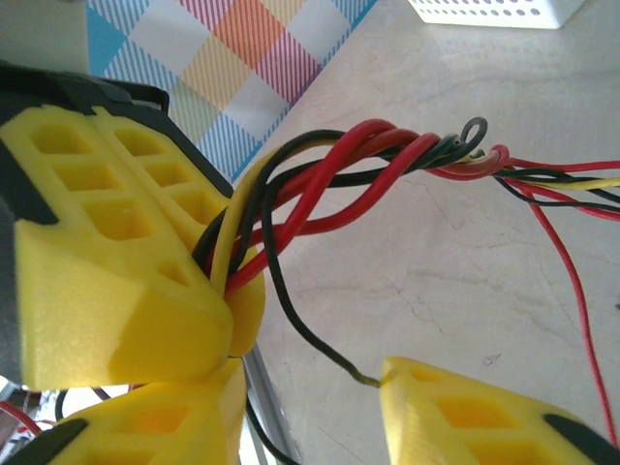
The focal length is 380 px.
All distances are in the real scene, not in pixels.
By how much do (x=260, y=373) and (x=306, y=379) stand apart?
65mm

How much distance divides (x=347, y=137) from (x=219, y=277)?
35mm

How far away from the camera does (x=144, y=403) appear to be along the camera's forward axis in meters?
0.071

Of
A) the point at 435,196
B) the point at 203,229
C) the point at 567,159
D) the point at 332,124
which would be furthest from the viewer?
the point at 332,124

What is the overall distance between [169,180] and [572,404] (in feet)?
0.744

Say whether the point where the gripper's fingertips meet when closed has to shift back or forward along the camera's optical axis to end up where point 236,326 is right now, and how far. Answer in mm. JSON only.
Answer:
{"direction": "back", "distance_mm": 17}

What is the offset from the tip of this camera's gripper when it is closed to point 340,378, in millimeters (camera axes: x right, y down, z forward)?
(27, 83, 217)

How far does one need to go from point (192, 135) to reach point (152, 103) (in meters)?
0.549

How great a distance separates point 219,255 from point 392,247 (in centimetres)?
28.2

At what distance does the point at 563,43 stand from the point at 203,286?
37.3 cm

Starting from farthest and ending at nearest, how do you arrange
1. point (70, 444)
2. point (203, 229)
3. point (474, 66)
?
point (474, 66), point (203, 229), point (70, 444)

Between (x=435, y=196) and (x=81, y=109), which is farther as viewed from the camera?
(x=435, y=196)

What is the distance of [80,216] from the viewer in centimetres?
6.6

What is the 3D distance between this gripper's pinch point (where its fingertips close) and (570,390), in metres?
0.183

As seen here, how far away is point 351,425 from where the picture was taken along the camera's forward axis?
11.12 inches

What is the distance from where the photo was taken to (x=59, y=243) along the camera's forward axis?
0.061m

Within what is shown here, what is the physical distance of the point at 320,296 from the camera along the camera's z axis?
37.3cm

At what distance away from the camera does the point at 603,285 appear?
0.698 feet

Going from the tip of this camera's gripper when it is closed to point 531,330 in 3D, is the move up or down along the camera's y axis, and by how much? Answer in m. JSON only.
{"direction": "down", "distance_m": 0.023}

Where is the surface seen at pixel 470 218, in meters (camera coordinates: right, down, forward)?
(0.128, -0.012, 0.294)

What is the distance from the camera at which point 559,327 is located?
0.715 feet

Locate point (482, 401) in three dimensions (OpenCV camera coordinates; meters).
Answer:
(0.033, 0.031, 0.070)

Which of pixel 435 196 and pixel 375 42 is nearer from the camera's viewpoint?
pixel 435 196

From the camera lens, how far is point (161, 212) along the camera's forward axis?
0.079 meters

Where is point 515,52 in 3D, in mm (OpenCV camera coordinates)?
(191, -164, 342)

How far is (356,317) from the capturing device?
1.079 ft

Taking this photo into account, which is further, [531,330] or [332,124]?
[332,124]
